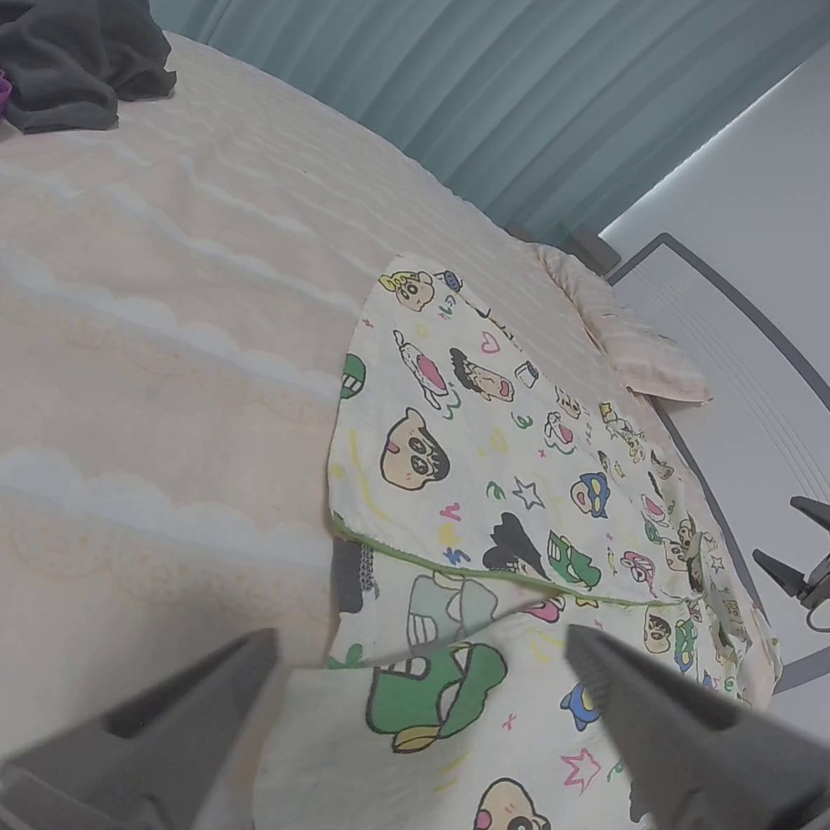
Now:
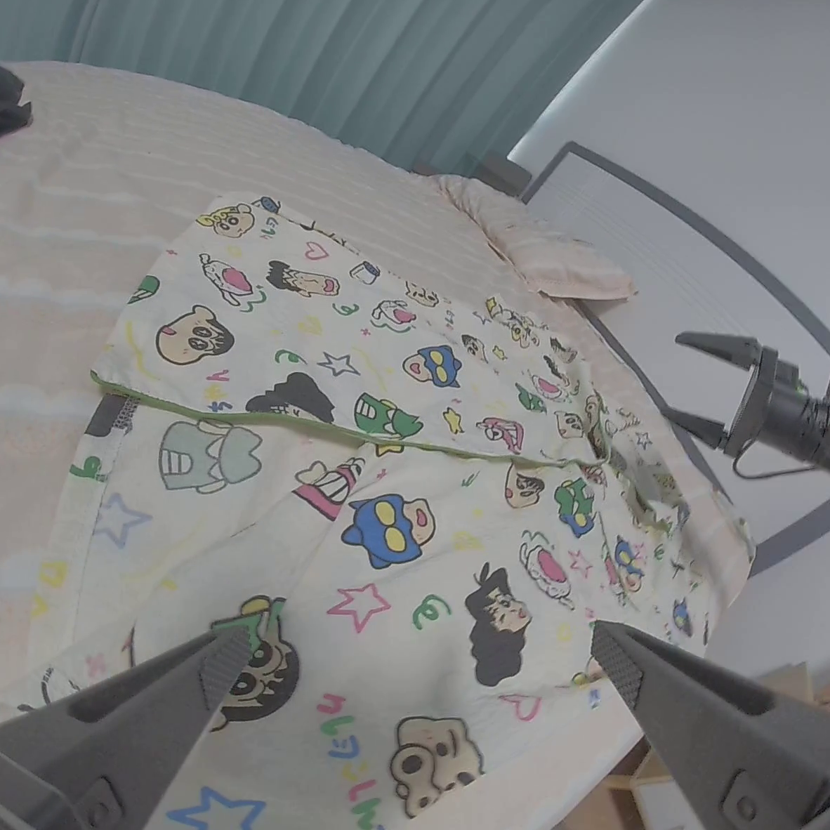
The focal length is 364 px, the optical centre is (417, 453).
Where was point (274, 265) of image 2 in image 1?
[454, 353]
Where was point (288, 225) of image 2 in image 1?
[465, 307]
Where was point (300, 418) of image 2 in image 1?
[526, 574]
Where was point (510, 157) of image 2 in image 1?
[602, 235]
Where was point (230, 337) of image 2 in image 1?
[444, 456]
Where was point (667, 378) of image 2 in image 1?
[728, 489]
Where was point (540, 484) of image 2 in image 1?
[666, 626]
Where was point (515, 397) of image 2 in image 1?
[642, 528]
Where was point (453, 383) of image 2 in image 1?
[603, 513]
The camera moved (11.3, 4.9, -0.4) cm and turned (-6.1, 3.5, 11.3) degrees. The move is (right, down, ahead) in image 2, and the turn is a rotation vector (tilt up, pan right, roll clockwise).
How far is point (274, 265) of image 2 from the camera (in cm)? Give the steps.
Match in image 1: (454, 353)
Lens distortion: too large to triangulate
Estimated depth ≈ 26.7 cm
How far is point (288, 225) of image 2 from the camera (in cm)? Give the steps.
Match in image 1: (465, 307)
Lens distortion: too large to triangulate
Estimated depth ≈ 28.7 cm
